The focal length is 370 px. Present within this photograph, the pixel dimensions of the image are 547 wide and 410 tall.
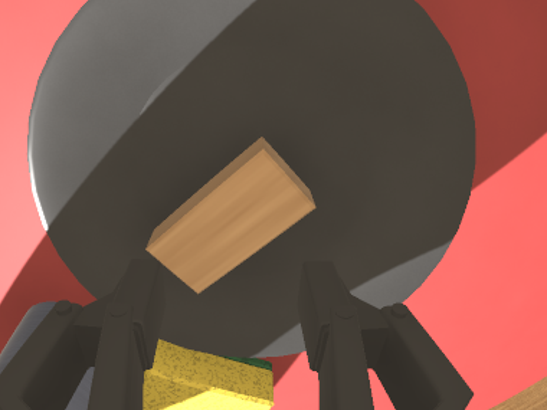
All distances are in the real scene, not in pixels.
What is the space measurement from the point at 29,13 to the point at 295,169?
133 mm

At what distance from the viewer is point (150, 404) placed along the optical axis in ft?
0.589

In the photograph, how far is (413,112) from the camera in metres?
0.138

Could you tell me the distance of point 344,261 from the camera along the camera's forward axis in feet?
0.564

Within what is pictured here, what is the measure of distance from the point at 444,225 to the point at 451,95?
0.184 ft

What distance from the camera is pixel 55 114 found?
0.123 m

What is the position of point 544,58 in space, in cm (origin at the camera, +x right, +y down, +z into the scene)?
(13.3, -7.1, 13.9)

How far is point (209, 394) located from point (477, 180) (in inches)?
6.84

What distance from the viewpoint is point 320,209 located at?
163mm

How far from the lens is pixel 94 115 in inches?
5.18

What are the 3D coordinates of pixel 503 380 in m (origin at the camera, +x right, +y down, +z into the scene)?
(0.193, 0.141, 0.246)

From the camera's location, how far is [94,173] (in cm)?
14.3

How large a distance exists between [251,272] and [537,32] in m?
0.183

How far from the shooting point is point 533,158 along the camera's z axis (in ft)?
0.531
